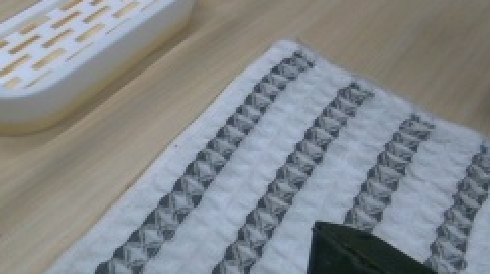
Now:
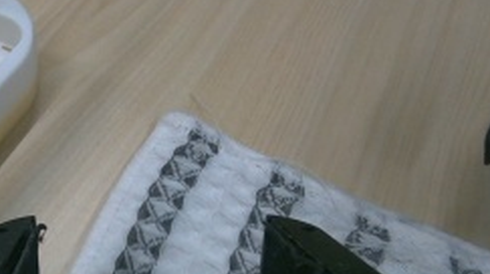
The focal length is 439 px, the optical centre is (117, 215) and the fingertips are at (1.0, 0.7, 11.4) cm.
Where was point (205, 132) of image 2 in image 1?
[305, 54]
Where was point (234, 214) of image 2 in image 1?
[320, 100]
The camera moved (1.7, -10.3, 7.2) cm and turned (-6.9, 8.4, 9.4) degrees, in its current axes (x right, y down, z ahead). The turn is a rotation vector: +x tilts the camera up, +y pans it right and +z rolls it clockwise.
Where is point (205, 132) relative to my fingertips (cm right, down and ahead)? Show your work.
Same point in image 1: (305, 54)
Lens distortion: small
With the camera's turn undone = (305, 54) rotated by (6.9, -8.4, -9.4) degrees = (208, -24)
Shift in y = -24 - 132 = -156 px
Pixels from centre = -24 - 215 = -239 px
Depth = (focal length * move down - pixels from centre * move ahead) / shift = (439 * (-10.3) - (-239) * 7.2) / (-156) = (-4521.7 - (-1720.8)) / (-156) = -2800.9 / (-156) = 18.0 cm
Right of the camera = (x - centre x) * depth / focal length = (205 - 117) * 18.0 / 439 = 3.6 cm
Down from the camera = (y - centre y) * depth / focal length = (132 - 215) * 18.0 / 439 = -3.4 cm
Offset = (right, down, depth) - fingertips = (3.6, -3.4, 18.0) - (1.0, 0.7, 11.4) = (2.6, -4.1, 6.6) cm
Would closing now pinch that exact spot? no
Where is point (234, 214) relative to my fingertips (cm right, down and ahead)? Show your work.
Same point in image 1: (320, 100)
Lens distortion: small
With the camera's turn undone = (320, 100) rotated by (6.9, -8.4, -9.4) degrees = (228, 23)
Shift in y = 23 - 214 = -191 px
Pixels from centre = 23 - 215 = -192 px
Depth = (focal length * move down - pixels from centre * move ahead) / shift = (439 * (-10.3) - (-192) * 7.2) / (-191) = (-4521.7 - (-1382.4)) / (-191) = -3139.3 / (-191) = 16.4 cm
Right of the camera = (x - centre x) * depth / focal length = (234 - 117) * 16.4 / 439 = 4.4 cm
Down from the camera = (y - centre y) * depth / focal length = (214 - 215) * 16.4 / 439 = 0.0 cm
Offset = (right, down, depth) - fingertips = (4.4, 0.0, 16.4) - (1.0, 0.7, 11.4) = (3.4, -0.7, 5.0) cm
Would closing now pinch that exact spot? no
